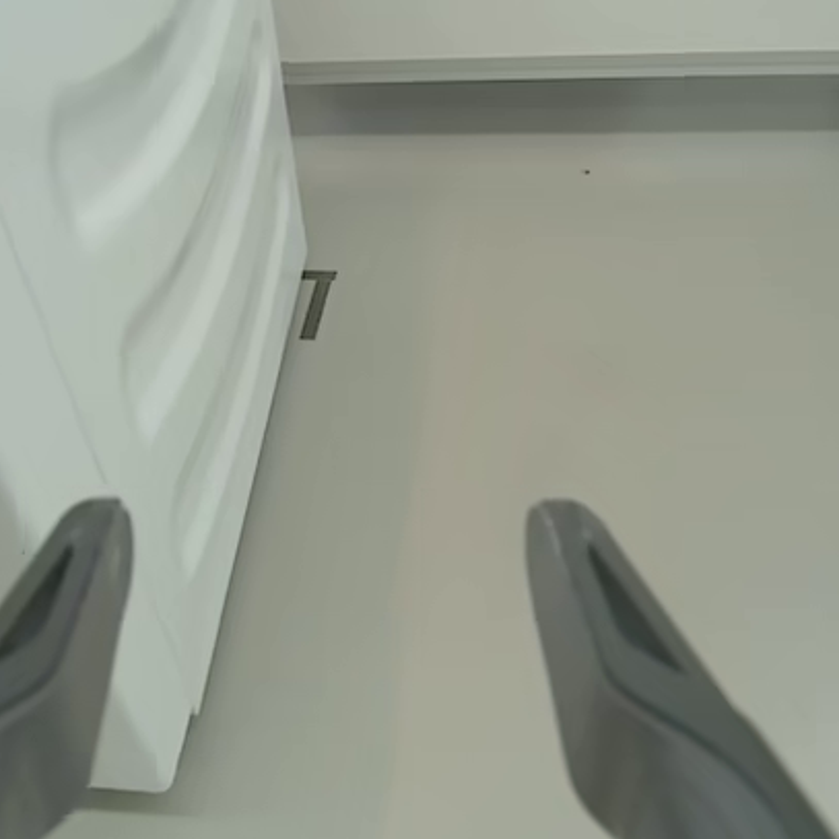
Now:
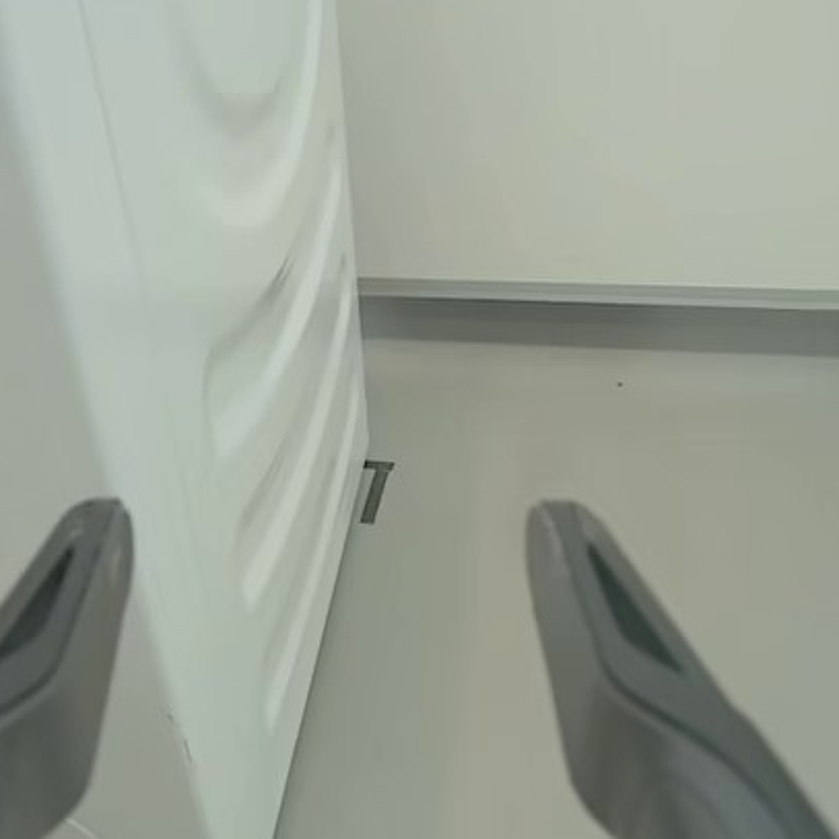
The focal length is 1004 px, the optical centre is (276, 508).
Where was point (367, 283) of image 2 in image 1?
[296, 68]
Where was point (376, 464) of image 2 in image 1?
[316, 274]
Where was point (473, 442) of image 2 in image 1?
[422, 244]
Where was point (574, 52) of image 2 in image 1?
out of view
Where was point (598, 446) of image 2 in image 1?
[562, 242]
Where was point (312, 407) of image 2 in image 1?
[224, 201]
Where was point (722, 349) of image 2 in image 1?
[699, 127]
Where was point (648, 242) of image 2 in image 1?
out of view
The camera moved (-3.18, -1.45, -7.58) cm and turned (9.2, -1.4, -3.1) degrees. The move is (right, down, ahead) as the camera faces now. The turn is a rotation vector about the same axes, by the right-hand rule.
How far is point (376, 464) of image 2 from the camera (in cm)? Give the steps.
Match in image 1: (316, 274)
Lens distortion: small
Without the rotation = (316, 274) rotated by (-9.2, 1.4, 3.1) degrees = (347, 442)
Shift in x = 347 − 376 = -29 px
Pixels from centre = 347 − 276 = 71 px
Depth = (focal length × move right − pixels from centre × move ahead) / shift = (1004 × (-3.18) − 71 × (-7.58)) / (-29) = (-3192.72 − (-538.18)) / (-29) = -2654.54 / (-29) = 91.5 cm
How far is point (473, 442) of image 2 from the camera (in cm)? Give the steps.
Match in image 1: (422, 244)
Lens distortion: small
Without the rotation = (422, 244) rotated by (-9.2, 1.4, 3.1) degrees = (452, 419)
Shift in y = 419 − 442 = -23 px
Pixels from centre = 419 − 508 = -89 px
Depth = (focal length × move down − pixels from centre × move ahead) / shift = (1004 × (-1.45) − (-89) × (-7.58)) / (-23) = (-1455.8 − 674.62) / (-23) = -2130.42 / (-23) = 92.6 cm
